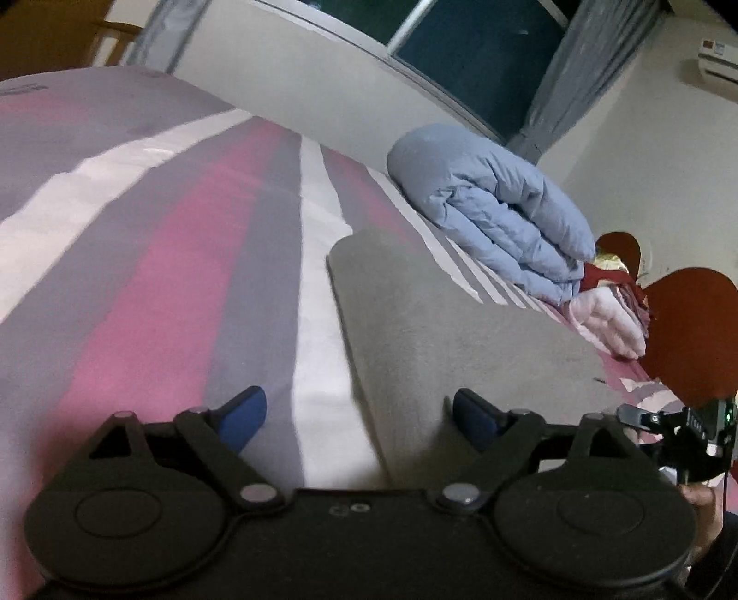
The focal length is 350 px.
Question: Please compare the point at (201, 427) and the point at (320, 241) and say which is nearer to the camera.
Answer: Looking at the point at (201, 427) and the point at (320, 241), what sits nearer the lens is the point at (201, 427).

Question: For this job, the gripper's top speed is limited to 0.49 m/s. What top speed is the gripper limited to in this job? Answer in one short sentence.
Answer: The gripper is limited to a top speed of 0.49 m/s.

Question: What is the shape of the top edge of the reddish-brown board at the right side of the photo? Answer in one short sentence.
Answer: Its top edge is curved and rounded.

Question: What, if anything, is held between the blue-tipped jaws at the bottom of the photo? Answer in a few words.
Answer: Nothing is held

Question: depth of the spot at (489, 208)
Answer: The spot at (489, 208) sits 0.678 m from the camera.

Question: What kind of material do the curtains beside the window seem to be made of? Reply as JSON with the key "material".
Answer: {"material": "fabric"}

